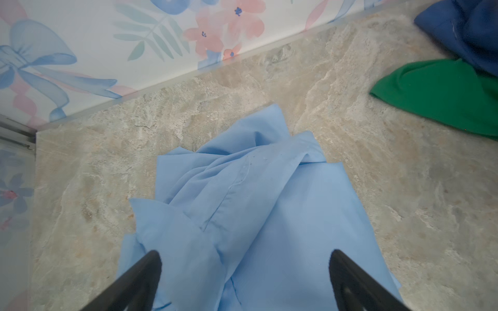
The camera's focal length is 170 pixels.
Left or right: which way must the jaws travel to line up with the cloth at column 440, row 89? Right.
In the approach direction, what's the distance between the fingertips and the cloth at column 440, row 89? 0.228 metres or so.
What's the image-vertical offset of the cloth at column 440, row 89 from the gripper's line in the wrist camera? Approximately 0.057 metres up.
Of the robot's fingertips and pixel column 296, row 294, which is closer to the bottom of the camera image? Pixel column 296, row 294 is closer to the bottom edge than the robot's fingertips.
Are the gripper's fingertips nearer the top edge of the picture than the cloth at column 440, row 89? No.
